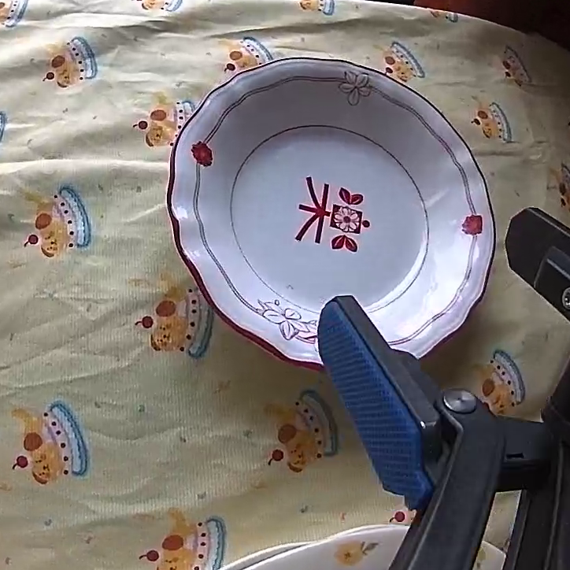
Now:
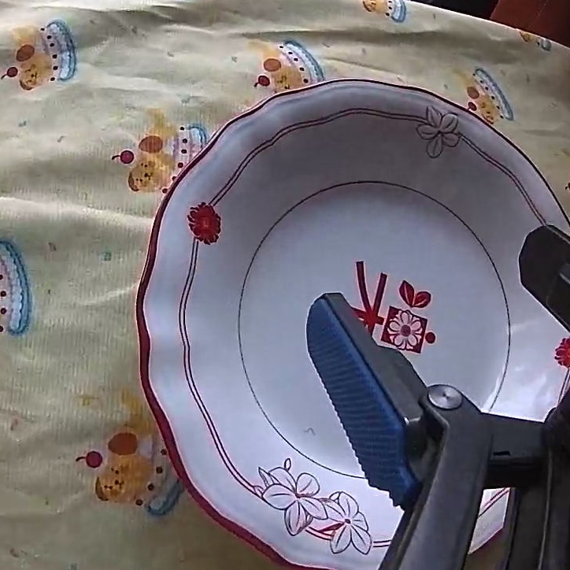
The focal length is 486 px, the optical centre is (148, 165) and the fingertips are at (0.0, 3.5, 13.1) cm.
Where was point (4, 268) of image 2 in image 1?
[68, 205]
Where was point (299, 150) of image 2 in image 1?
[258, 107]
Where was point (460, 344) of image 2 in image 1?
[390, 227]
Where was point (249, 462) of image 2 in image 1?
[253, 298]
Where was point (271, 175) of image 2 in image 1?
[241, 125]
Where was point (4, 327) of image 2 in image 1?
[73, 245]
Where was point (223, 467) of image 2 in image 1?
[237, 300]
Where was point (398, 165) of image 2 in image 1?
[329, 112]
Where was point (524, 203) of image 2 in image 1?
[425, 130]
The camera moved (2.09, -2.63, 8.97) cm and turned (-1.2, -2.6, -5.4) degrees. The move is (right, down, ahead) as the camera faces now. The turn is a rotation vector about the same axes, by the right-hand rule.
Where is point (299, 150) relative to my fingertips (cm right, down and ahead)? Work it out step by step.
In image 1: (258, 107)
Lens distortion: small
Corrected for the turn = (258, 107) rotated by (1.2, 2.6, 5.4) degrees = (287, 108)
Disparity in y = 108 − 150 = -42 px
Pixels from centre = 108 − 165 = -57 px
Depth = (focal length × move down − pixels from centre × move ahead) ÷ disparity = (486 × (-2.63) − (-57) × 8.97) ÷ (-42) = (-1278.18 − (-511.29)) ÷ (-42) = -766.89 ÷ (-42) = 18.3 cm
Right of the camera ≈ 5.9 cm
Down from the camera ≈ -0.6 cm
Offset = (right, down, depth) − fingertips = (5.9, -0.6, 18.3) − (0.0, 3.5, 13.1) = (5.9, -4.1, 5.2) cm
Between the fingers? no
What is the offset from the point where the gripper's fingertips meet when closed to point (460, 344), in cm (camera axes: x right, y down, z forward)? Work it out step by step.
In image 1: (390, 227)
Lens distortion: too large to triangulate
Depth by eye ≈ 14.9 cm
Right of the camera ≈ 12.0 cm
Down from the camera ≈ 6.9 cm
Offset = (right, down, depth) − fingertips = (12.0, 6.9, 14.9) − (0.0, 3.5, 13.1) = (12.0, 3.4, 1.8) cm
Between the fingers? no
